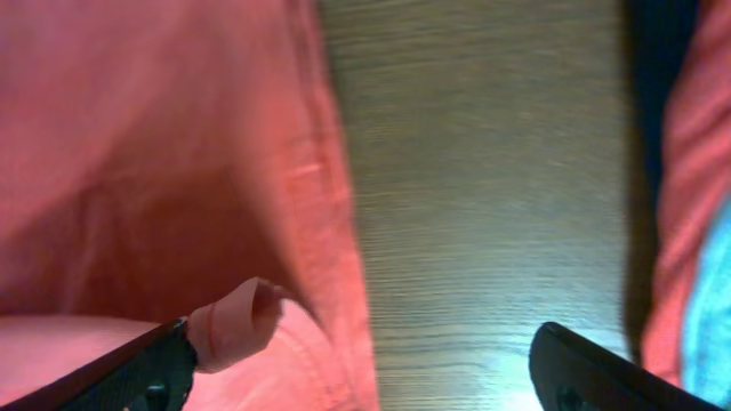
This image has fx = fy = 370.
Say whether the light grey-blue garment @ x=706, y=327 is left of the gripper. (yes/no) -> no
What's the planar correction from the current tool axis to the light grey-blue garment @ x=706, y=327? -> 16.2 cm right; 5.3 cm down
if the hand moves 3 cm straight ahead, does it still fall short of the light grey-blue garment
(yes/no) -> yes
